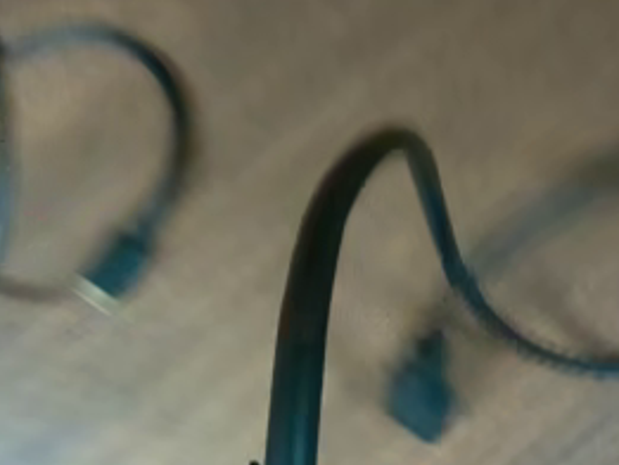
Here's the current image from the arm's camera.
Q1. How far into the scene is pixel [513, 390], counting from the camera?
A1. 24.2 centimeters

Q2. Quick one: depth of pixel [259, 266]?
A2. 26.2 centimeters

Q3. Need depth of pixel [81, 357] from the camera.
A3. 26.3 centimeters

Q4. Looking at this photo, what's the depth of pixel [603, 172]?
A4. 25.4 centimeters

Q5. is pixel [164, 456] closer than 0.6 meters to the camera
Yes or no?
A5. yes

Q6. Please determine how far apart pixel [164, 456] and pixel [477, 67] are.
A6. 16.9 centimeters

